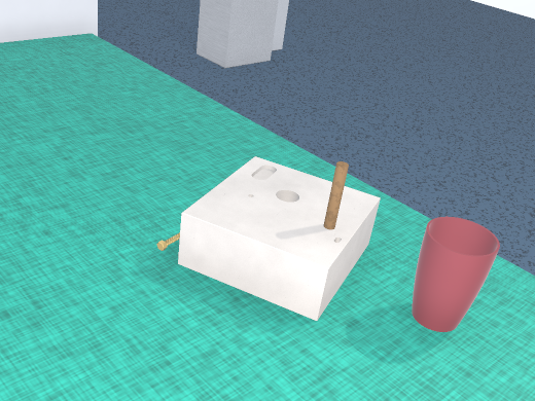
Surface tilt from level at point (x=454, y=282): 86°
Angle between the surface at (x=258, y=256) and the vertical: 0°
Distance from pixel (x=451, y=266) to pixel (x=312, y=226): 11.6 cm
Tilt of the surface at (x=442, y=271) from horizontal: 87°
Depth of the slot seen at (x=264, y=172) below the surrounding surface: 0.4 cm
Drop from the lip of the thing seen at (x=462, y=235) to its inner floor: 7.7 cm
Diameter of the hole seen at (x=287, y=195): 2.1 cm
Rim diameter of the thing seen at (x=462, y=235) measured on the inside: 5.2 cm
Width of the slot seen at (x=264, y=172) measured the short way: 1.6 cm
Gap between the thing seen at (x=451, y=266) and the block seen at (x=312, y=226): 5.5 cm
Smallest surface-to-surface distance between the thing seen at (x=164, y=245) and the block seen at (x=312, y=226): 1.5 cm
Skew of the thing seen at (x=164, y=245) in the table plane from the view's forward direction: 31°
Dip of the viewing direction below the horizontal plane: 29°
